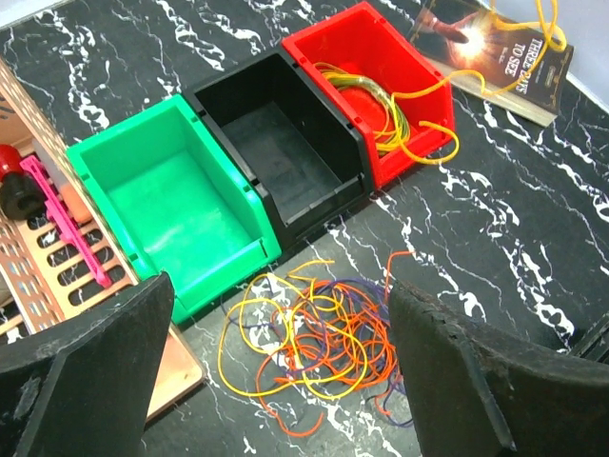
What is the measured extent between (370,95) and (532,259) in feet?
0.87

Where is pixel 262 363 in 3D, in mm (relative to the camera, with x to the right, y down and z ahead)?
(-41, 128, 390)

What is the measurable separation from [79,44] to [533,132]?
0.58 meters

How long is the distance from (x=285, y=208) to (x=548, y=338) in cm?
30.4

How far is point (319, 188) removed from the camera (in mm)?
461

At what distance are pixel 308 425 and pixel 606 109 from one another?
0.55 meters

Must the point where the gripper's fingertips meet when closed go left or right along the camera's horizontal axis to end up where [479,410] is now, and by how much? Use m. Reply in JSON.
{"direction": "right", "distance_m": 0.044}

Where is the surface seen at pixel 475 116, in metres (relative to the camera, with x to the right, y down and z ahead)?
(0.214, -0.140, 0.527)

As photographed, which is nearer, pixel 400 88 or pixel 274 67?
pixel 274 67

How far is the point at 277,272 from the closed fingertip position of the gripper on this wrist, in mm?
277

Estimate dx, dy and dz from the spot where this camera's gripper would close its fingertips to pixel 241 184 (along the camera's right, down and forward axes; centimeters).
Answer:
(-4.7, -5.9, 21.9)

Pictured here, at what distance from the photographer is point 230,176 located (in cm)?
37.0

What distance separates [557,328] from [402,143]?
0.836 ft

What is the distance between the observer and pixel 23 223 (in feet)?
1.33

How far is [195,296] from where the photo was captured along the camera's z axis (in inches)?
14.40

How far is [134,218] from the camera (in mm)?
422

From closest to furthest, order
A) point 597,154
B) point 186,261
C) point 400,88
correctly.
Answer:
1. point 186,261
2. point 400,88
3. point 597,154

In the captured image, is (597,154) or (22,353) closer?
(22,353)

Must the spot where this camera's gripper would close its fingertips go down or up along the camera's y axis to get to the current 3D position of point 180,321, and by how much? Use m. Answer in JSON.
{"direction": "down", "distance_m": 0.065}

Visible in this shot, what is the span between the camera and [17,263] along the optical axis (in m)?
0.35

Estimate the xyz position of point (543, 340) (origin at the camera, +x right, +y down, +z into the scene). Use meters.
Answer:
(0.246, 0.115, 0.431)

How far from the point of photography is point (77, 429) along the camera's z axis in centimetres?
8.0

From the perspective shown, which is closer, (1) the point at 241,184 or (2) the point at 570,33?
(1) the point at 241,184

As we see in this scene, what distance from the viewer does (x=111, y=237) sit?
1.087 ft

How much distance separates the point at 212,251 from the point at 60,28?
364 mm

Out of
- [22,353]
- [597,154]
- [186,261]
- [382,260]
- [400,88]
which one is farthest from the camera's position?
[597,154]

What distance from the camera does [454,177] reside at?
491mm
